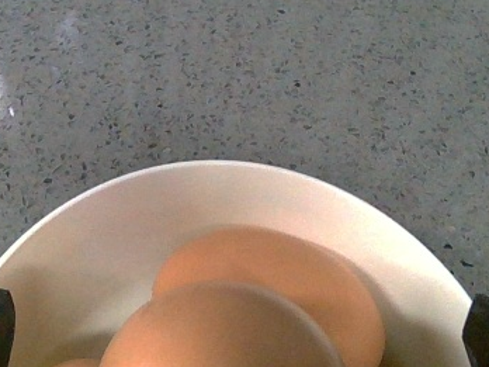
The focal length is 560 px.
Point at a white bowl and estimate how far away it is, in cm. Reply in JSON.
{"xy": [79, 270], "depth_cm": 13.9}
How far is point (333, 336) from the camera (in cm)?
12.5
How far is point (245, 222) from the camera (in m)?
0.14
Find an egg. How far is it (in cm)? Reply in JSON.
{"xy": [307, 273], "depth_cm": 13.0}
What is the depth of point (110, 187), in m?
0.13
